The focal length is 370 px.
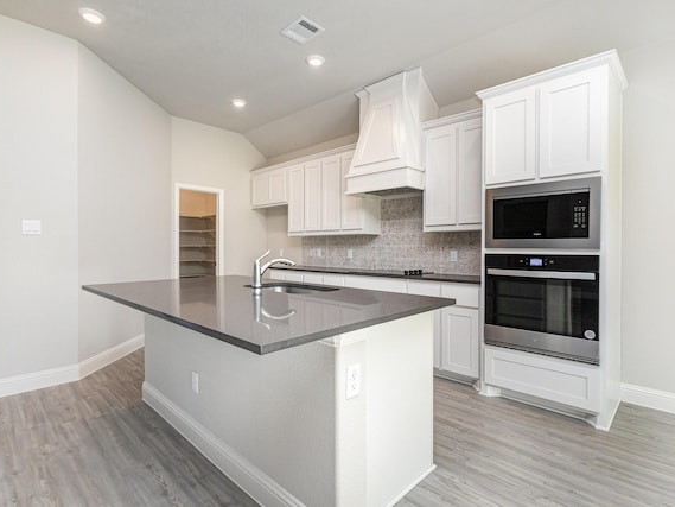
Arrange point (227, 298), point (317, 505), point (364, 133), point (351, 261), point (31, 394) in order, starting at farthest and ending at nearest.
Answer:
point (351, 261), point (364, 133), point (31, 394), point (227, 298), point (317, 505)

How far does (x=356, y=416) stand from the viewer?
57.6 inches

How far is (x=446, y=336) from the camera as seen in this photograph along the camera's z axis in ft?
10.6

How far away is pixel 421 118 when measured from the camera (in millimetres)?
3680

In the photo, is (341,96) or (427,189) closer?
(427,189)

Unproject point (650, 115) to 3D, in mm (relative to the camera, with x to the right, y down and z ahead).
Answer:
(2318, -1019, 2687)

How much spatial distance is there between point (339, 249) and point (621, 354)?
329cm

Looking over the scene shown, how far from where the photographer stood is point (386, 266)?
4521 mm

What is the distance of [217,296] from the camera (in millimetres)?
2077

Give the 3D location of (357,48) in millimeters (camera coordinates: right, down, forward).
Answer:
(181, -1830, 3284)

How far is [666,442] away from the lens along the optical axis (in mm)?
2199

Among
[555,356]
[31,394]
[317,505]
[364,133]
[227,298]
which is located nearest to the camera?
[317,505]

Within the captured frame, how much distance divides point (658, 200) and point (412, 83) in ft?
7.59

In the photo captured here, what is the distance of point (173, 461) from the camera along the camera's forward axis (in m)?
2.05

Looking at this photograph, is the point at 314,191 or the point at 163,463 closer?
the point at 163,463

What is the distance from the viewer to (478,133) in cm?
321

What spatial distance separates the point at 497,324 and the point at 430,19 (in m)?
2.42

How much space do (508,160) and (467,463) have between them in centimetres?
209

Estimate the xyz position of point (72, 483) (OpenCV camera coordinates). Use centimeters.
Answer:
(-133, 115, 187)

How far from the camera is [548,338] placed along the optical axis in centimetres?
258

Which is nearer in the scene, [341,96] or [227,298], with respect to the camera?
[227,298]

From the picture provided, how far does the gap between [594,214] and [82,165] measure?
4174 mm

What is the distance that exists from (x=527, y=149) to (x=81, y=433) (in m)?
3.57
